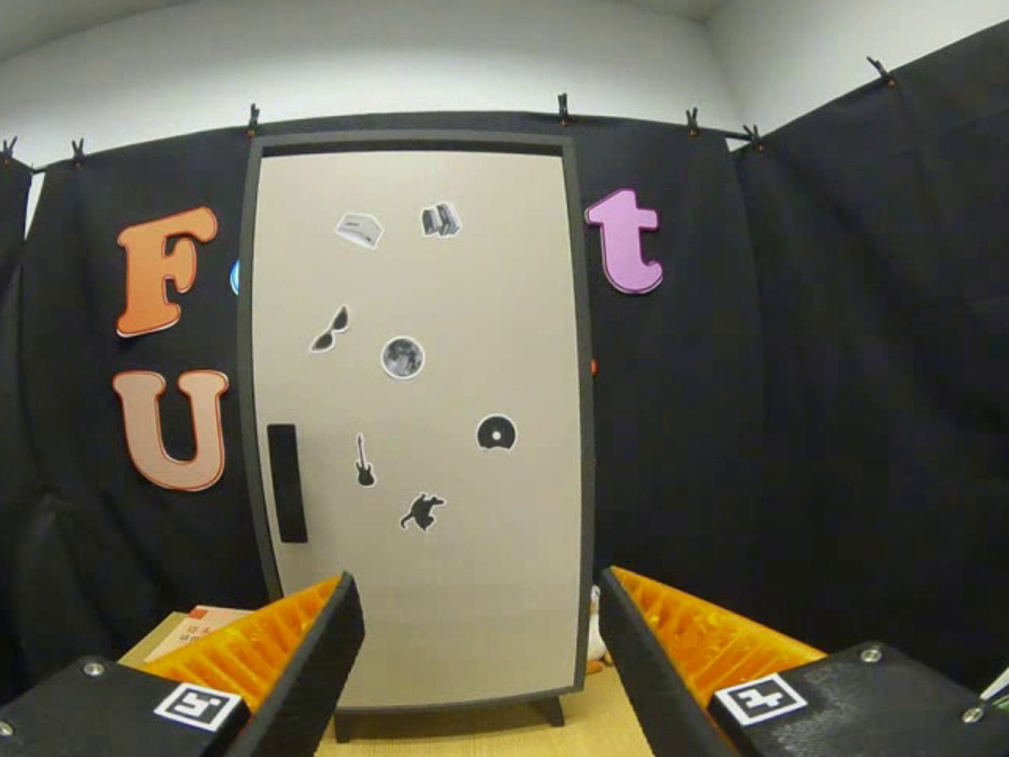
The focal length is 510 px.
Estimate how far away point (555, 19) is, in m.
1.442
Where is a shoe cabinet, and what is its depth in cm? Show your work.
Pixel: (419, 425)
Endpoints: (253, 425), (590, 417)
Span in the image = sqrt((590 - 253)^2 + (425 - 417)^2) = 337 px
Physical span ≈ 30.1 cm
Depth = focal length * physical span / span in the image = 510 * 30.1 / 337 = 45.6 cm
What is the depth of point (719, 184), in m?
1.108
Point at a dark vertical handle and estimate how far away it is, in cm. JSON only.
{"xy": [285, 483], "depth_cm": 41.7}
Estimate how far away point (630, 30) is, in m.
1.488
